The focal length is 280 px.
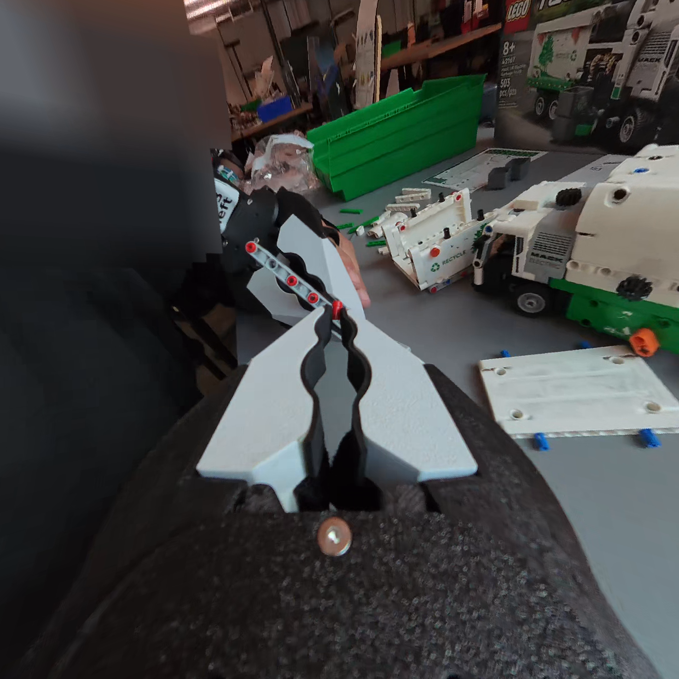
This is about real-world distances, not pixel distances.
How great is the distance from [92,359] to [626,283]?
36.5 centimetres

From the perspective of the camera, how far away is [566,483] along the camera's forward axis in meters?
0.15

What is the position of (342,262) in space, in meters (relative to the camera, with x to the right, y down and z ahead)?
(0.002, -0.049, 0.182)

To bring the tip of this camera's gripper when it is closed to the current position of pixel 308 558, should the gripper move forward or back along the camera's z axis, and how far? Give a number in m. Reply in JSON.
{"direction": "back", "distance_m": 0.105}

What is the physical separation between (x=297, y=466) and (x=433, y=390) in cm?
4.4

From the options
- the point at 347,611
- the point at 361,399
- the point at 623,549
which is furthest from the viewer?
the point at 623,549

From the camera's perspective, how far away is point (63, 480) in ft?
0.61

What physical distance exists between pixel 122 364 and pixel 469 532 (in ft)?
0.98

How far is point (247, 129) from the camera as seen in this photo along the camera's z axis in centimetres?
233.3

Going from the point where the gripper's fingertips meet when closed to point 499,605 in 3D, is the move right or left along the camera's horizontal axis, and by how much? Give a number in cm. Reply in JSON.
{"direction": "right", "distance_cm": 2.4}

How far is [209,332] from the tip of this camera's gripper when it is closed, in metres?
0.62

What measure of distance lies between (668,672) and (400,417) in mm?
141

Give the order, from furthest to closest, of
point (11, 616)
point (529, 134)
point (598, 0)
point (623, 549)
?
point (529, 134) → point (598, 0) → point (11, 616) → point (623, 549)

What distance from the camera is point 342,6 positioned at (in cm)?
488.7

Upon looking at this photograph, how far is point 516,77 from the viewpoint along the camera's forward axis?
16.46 inches

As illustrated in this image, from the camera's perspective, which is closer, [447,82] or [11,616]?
[11,616]

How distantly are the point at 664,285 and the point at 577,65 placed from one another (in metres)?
0.39

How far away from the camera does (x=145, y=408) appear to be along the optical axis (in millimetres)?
259

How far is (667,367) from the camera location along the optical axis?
0.17m

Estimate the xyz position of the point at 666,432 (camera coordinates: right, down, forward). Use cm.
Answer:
(16.9, 4.8, 14.8)

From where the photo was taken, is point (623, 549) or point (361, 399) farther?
point (623, 549)

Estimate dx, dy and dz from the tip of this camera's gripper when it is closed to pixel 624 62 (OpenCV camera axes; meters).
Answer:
(0.316, -0.291, 0.163)

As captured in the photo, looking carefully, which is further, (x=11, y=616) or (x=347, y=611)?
(x=11, y=616)

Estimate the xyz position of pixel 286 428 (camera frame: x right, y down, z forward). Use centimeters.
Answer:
(-1.4, 2.3, 7.3)

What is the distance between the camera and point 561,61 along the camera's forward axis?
14.30 inches

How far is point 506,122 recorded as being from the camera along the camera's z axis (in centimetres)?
46.5

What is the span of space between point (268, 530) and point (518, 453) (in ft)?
0.19
